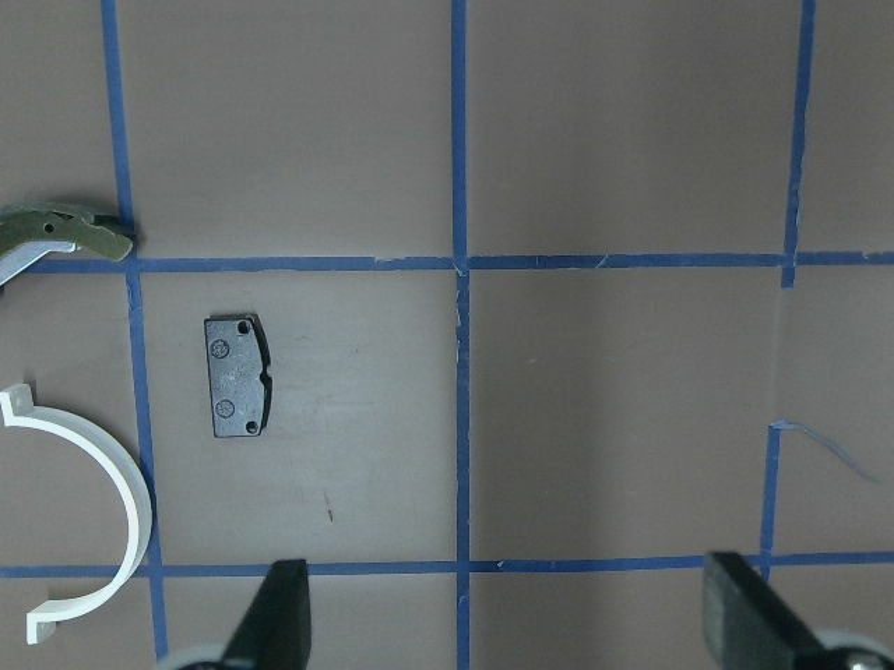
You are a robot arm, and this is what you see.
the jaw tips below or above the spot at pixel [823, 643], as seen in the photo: above
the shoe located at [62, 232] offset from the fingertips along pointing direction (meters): 0.30
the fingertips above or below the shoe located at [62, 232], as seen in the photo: below
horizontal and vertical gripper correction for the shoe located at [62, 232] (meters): 0.28 to the left / 0.10 up
